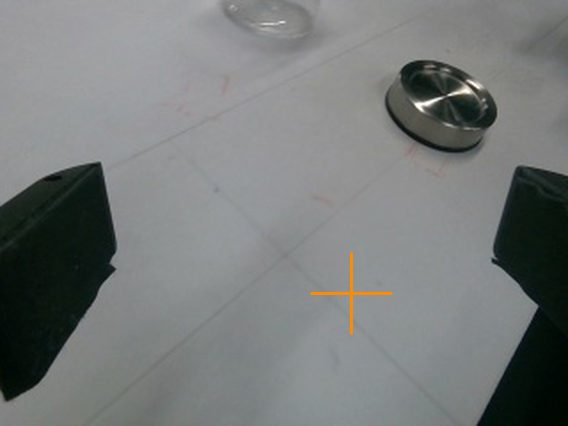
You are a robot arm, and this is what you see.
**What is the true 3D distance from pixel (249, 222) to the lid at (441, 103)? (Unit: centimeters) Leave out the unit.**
15.9

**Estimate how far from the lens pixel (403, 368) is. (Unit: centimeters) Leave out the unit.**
16.7

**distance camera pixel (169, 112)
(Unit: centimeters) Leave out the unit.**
22.4

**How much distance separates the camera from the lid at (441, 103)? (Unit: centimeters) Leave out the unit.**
25.7

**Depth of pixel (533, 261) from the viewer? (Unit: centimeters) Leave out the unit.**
7.6

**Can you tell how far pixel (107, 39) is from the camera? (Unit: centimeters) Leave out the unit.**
24.9

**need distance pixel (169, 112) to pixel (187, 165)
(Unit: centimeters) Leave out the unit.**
4.1

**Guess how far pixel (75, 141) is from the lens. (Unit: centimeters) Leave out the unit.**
19.8

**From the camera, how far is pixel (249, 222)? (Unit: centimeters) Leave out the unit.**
19.3

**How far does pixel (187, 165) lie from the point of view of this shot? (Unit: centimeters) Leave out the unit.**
20.5

